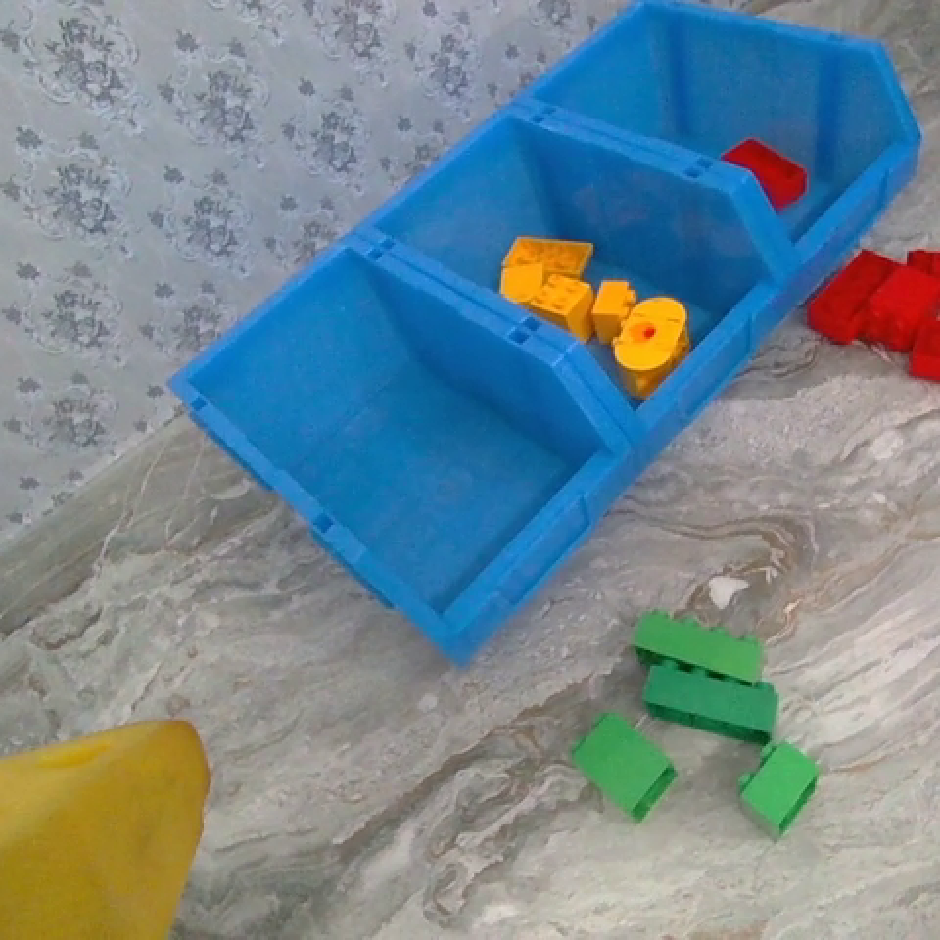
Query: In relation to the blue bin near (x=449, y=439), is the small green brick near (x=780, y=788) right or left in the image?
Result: right
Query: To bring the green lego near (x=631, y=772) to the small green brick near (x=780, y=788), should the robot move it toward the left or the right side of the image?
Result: right
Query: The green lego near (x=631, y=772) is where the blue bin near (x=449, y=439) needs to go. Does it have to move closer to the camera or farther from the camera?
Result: closer
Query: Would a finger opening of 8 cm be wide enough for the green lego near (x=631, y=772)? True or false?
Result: true
